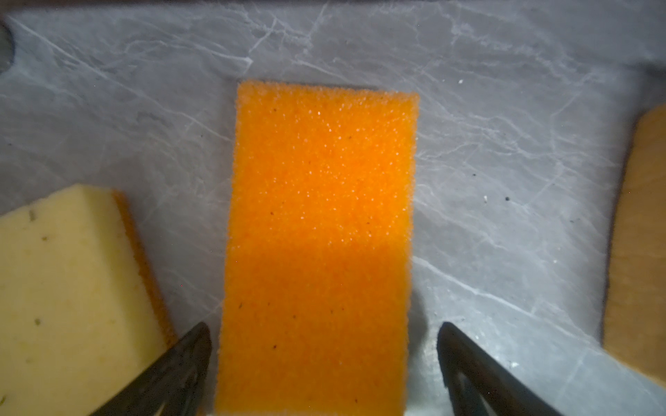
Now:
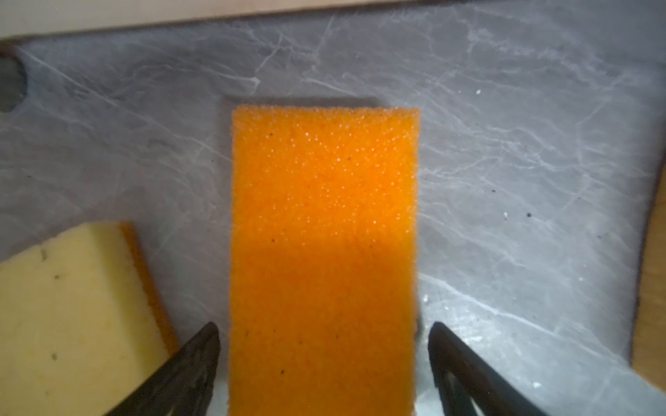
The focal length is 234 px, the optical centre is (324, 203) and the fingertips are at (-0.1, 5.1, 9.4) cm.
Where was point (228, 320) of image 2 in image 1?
[218, 293]
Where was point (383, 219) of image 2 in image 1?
[381, 196]
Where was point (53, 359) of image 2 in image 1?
[37, 325]
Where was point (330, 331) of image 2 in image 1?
[324, 306]
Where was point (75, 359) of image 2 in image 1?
[60, 325]
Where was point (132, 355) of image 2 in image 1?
[121, 320]
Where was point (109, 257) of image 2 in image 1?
[98, 220]
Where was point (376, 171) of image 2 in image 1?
[375, 150]
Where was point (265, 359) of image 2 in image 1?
[258, 332]
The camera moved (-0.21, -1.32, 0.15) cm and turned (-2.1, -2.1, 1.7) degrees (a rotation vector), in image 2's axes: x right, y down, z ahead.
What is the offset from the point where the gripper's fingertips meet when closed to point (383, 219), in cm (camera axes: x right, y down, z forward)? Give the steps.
Match in image 1: (381, 196)
Lens distortion: small
Corrected for the turn = (381, 196) rotated by (2.1, 2.1, -1.7) degrees = (390, 185)
Parallax in y = 185 - 219 = -34 px
Pixels from centre = 185 - 203 = -18 px
Depth = (focal length * move down - pixels from centre * move ahead) / parallax = (234 * (-1.32) - (-18) * 0.15) / (-34) = (-308.88 - (-2.7)) / (-34) = -306.18 / (-34) = 9.0 cm
Right of the camera = (x - centre x) * depth / focal length = (383 - 324) * 9.0 / 234 = 2.3 cm
Down from the camera = (y - centre y) * depth / focal length = (219 - 203) * 9.0 / 234 = 0.6 cm
From the fingertips = (right, down, depth) - fingertips = (2.3, 0.6, 9.0) - (-0.1, 5.1, 9.4) = (2.4, -4.5, -0.4) cm
Would closing now pinch that exact spot? no
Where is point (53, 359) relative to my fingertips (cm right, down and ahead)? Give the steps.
Match in image 1: (37, 325)
Lens distortion: small
Corrected for the turn = (37, 325) rotated by (2.1, 2.1, -1.7) degrees = (66, 317)
Parallax in y = 317 - 359 = -42 px
Pixels from centre = 317 - 203 = 114 px
Depth = (focal length * move down - pixels from centre * move ahead) / parallax = (234 * (-1.32) - 114 * 0.15) / (-42) = (-308.88 - 17.1) / (-42) = -325.98 / (-42) = 7.8 cm
Right of the camera ~ -9.0 cm
Down from the camera ~ 4.9 cm
From the fingertips = (right, down, depth) - fingertips = (-9.0, 4.9, 7.8) - (-0.1, 5.1, 9.4) = (-8.9, -0.2, -1.6) cm
Would closing now pinch that exact spot? no
